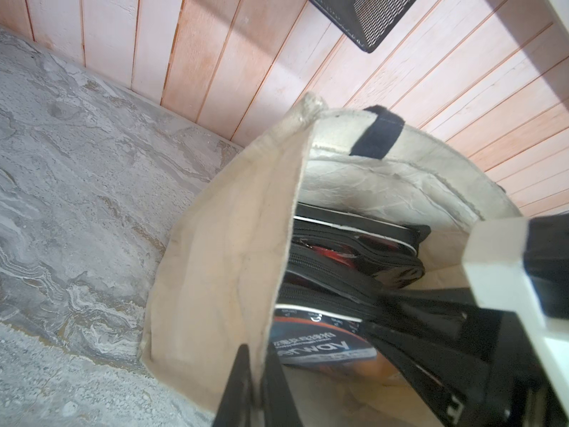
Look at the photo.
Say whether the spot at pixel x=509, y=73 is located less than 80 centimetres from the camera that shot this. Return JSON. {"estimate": true}
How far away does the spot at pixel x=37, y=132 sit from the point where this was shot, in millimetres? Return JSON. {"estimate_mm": 262}
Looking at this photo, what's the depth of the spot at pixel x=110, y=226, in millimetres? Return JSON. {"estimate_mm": 265}
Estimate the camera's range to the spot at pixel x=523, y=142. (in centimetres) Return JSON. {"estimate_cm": 46.8}
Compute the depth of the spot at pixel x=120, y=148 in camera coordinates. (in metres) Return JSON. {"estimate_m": 0.314}
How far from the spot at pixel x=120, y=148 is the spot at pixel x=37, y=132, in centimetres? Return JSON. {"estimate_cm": 8.8}
